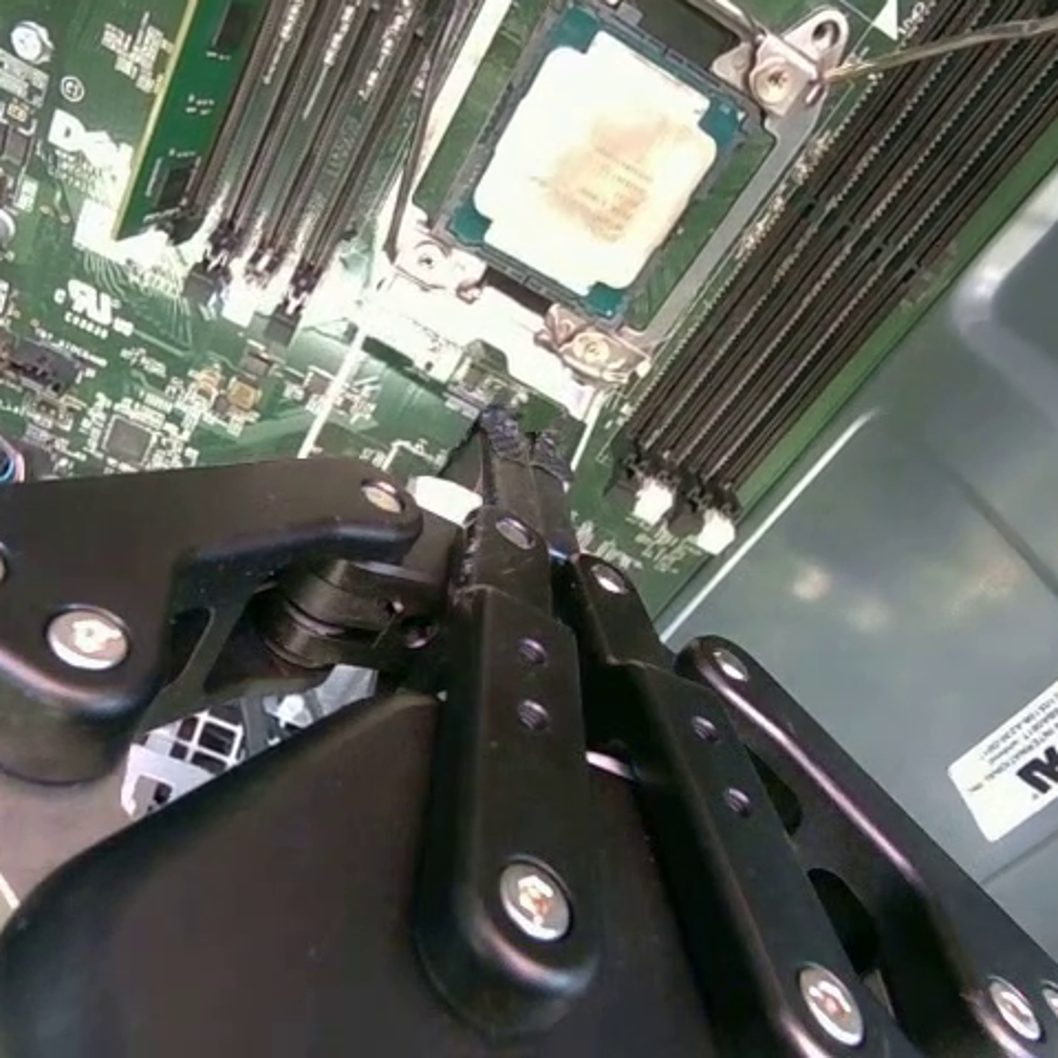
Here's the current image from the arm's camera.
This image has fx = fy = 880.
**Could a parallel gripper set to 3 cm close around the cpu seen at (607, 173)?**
Nope.

